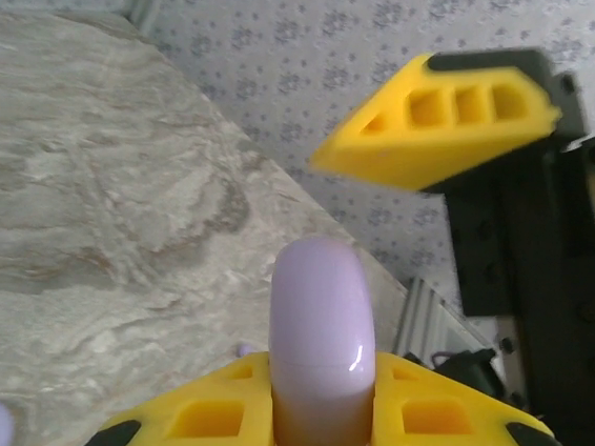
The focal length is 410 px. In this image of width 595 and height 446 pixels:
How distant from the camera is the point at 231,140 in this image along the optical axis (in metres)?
0.70

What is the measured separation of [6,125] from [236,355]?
344 mm

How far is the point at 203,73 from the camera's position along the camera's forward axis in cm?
81.3

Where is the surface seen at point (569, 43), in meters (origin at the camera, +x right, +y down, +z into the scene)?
(0.392, -0.258, 0.579)

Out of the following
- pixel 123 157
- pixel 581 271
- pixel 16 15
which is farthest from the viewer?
pixel 16 15

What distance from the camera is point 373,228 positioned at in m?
0.81

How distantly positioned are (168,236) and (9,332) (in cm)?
19.1

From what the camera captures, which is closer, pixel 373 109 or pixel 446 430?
pixel 446 430

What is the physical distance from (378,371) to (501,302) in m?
0.05

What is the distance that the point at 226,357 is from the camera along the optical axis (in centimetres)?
43.0

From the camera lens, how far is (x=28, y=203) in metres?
0.40

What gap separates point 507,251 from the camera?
111 millimetres

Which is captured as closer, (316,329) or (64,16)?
(316,329)

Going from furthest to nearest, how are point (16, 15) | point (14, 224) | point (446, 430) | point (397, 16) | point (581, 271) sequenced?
point (397, 16)
point (16, 15)
point (14, 224)
point (581, 271)
point (446, 430)

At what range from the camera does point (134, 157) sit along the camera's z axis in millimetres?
530

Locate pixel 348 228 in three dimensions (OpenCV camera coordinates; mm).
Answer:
(102, 12, 825)

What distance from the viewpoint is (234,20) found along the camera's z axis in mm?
749

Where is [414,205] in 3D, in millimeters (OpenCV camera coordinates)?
(218, -32, 761)

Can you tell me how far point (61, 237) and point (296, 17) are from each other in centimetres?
53.2

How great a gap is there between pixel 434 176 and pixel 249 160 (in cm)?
59.1

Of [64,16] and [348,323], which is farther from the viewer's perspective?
[64,16]

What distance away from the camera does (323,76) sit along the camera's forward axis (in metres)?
0.74

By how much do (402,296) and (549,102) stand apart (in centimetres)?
65.7
